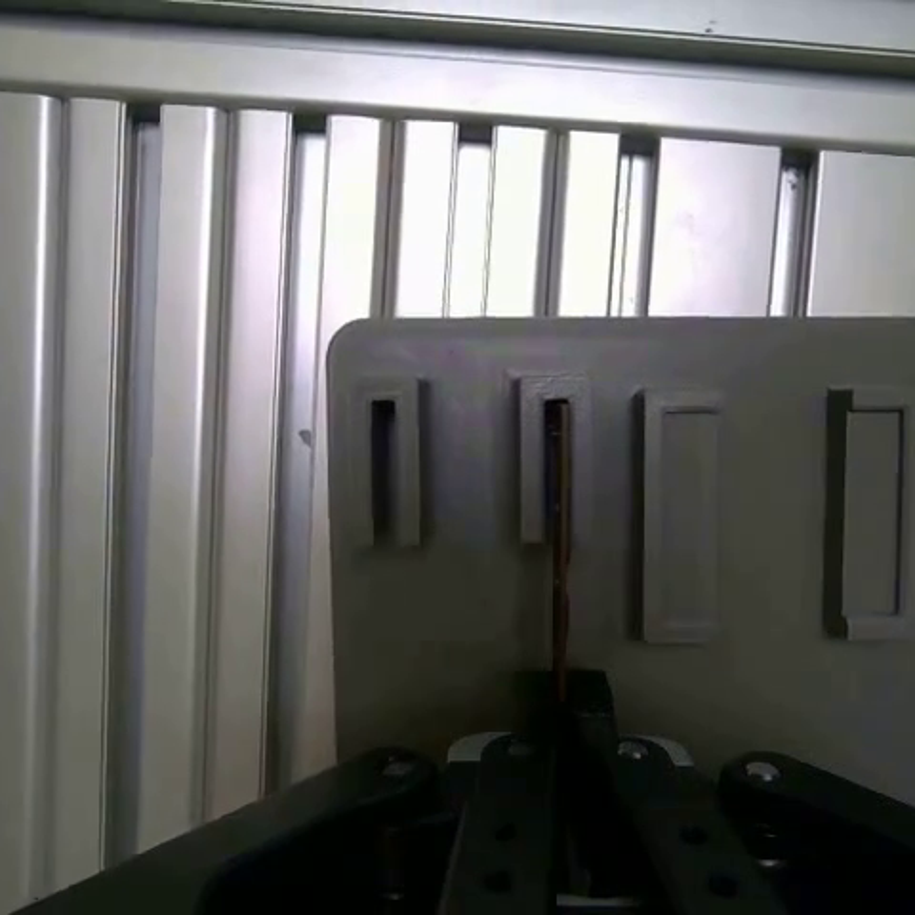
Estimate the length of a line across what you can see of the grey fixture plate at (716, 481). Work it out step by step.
Actual span ≈ 10.8 cm
Opposite edges: (716, 319), (716, 765)
Apparent span = 765 - 319 = 446 px
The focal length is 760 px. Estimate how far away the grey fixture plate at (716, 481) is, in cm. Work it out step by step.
Distance from the camera = focal length · actual span / apparent span = 760 · 10.8 / 446 = 18.4 cm
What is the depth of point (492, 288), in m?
0.182
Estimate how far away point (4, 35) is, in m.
0.175
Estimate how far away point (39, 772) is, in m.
0.188
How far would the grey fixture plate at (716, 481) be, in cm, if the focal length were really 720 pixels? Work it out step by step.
Distance from the camera = focal length · actual span / apparent span = 720 · 10.8 / 446 = 17.4 cm
